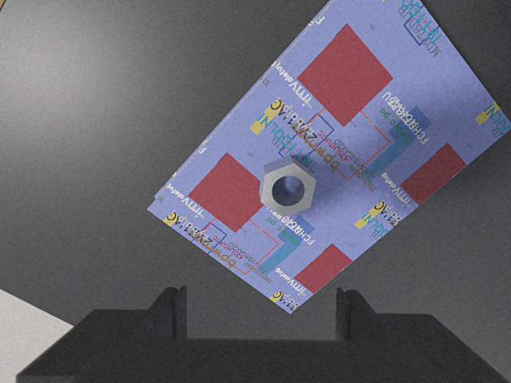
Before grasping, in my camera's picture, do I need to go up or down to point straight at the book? up
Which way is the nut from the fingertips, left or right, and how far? right by 19 mm
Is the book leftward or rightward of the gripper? right
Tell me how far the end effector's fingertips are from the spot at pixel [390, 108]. 150 mm
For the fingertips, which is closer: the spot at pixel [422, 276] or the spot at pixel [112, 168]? the spot at pixel [112, 168]
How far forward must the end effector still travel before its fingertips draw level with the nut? 90 mm
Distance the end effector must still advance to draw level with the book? 86 mm
